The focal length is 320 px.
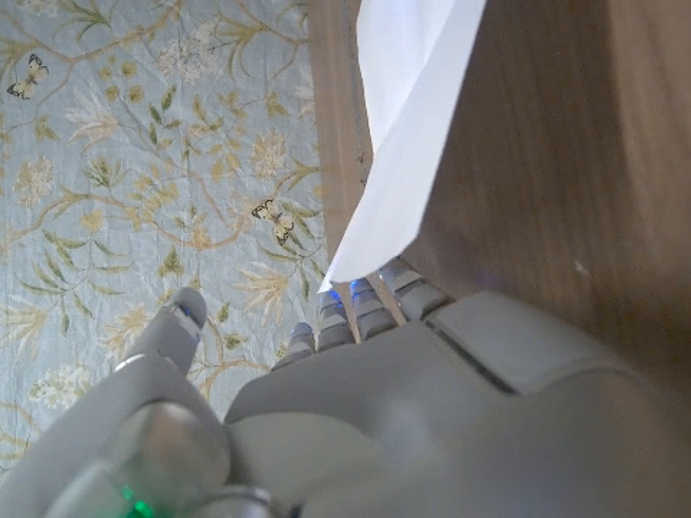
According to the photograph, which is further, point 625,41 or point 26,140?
point 26,140

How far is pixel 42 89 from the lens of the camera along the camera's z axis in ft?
1.73

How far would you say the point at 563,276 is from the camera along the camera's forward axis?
12.5cm

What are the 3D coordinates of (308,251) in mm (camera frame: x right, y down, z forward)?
(-70, -13, 585)

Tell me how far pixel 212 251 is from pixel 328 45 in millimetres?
353

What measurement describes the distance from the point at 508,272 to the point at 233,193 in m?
0.52

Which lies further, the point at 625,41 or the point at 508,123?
the point at 508,123

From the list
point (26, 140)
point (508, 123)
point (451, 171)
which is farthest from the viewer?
point (26, 140)

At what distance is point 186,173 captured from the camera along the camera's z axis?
56.1 centimetres

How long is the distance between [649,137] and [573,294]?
0.157 feet

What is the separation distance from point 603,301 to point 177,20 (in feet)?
2.50

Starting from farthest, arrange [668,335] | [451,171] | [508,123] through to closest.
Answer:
[451,171] > [508,123] > [668,335]

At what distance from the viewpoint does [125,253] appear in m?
0.53

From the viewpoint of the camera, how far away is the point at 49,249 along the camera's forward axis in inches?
19.78

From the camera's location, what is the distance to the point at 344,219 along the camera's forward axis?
443 millimetres

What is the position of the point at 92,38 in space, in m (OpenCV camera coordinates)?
(-0.473, -0.380, 0.556)

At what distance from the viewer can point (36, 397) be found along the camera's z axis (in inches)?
18.63

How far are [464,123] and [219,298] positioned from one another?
1.589 ft

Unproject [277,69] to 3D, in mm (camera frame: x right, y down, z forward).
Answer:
(-135, -335, 617)

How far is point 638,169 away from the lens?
10.1cm

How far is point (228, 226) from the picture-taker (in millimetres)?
564

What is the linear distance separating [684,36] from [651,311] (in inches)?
2.51

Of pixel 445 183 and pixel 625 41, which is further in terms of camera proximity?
pixel 445 183
